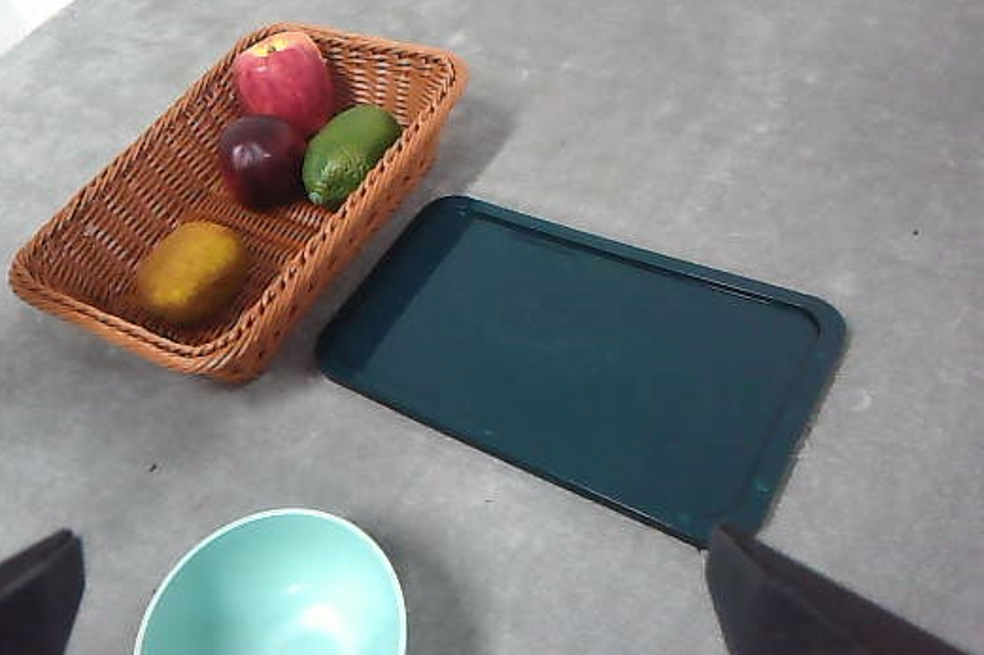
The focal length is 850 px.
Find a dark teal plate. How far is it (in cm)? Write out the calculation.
Pixel: (654, 382)
Endpoints: (384, 258), (797, 439)
Size in pixels = √((797 - 384)² + (439 - 258)²) = 451 px
Real size ≈ 26.4 cm
Depth = focal length × real size / size in pixels = 850 × 26.4 / 451 = 49.8 cm
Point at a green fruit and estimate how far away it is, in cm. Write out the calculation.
Pixel: (348, 146)
Endpoints: (307, 190), (386, 111)
Size in pixels = √((386 - 307)² + (190 - 111)²) = 112 px
Real size ≈ 7.4 cm
Depth = focal length × real size / size in pixels = 850 × 7.4 / 112 = 56.2 cm
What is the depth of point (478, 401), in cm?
47.2
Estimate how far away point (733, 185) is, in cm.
53.7
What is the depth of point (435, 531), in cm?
43.6
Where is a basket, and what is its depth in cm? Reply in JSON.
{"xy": [74, 272], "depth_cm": 55.9}
